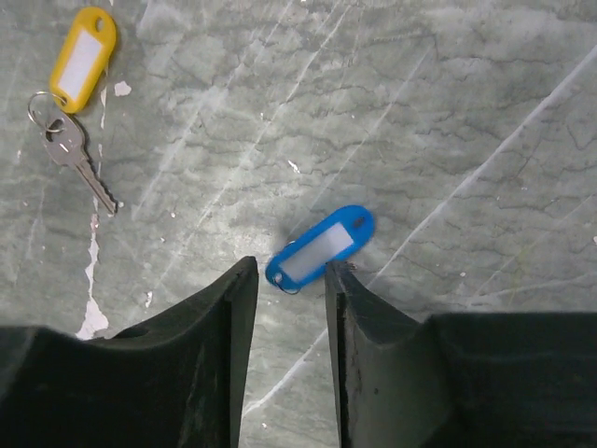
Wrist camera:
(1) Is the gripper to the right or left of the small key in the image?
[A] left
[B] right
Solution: [B]
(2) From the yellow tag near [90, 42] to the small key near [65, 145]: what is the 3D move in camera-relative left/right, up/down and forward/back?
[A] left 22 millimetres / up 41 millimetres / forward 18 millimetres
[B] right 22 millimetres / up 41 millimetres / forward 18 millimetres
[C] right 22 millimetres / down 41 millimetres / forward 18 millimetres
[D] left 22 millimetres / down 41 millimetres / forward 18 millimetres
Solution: [D]
